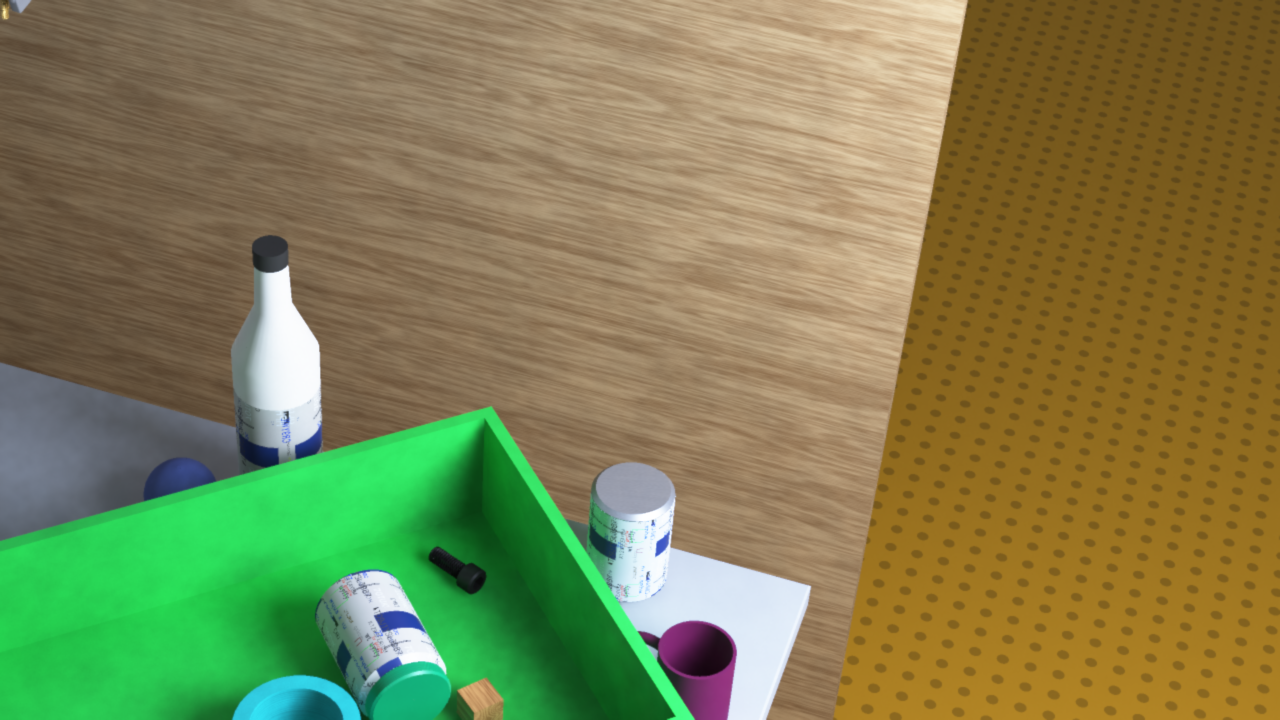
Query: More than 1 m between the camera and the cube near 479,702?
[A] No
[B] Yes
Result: [B]
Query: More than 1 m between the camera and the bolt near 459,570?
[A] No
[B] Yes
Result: [B]
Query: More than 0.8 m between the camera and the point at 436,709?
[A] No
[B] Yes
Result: [B]
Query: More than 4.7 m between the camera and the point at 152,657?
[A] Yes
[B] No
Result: [B]
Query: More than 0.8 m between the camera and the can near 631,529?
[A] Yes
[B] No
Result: [A]
